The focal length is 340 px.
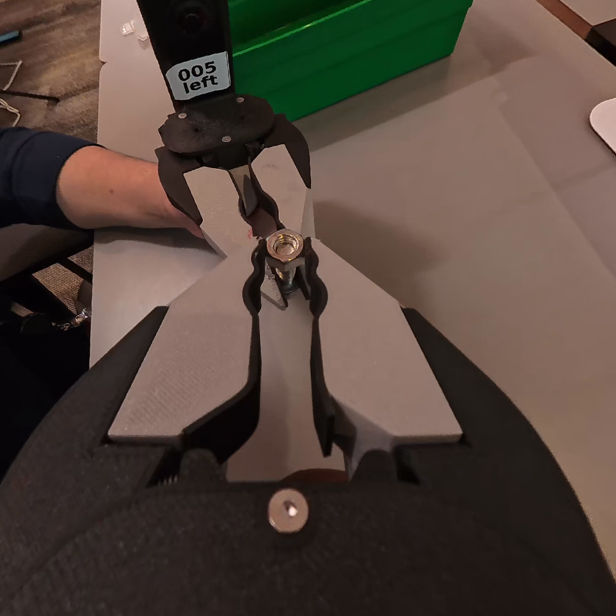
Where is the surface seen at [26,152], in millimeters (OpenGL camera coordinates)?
(-283, 158, -311)

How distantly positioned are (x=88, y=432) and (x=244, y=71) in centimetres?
34.2

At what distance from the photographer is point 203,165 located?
0.675 ft

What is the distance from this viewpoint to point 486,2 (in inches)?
16.34

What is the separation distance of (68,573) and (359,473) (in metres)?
0.042

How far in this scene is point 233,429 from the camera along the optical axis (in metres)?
0.073

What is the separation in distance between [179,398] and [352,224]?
0.282 m

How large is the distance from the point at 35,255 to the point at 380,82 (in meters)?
0.498

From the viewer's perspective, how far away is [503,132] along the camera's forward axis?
0.341 meters

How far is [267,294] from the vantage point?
0.166m

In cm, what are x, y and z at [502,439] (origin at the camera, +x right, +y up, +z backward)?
(3.5, -2.3, -6.8)

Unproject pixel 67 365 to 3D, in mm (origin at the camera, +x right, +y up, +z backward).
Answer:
(-279, -63, -385)

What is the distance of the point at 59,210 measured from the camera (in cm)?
33.1

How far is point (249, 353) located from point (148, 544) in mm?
40

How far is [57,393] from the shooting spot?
1.178 ft

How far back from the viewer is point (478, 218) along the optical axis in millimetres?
311

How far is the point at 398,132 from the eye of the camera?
0.358 meters
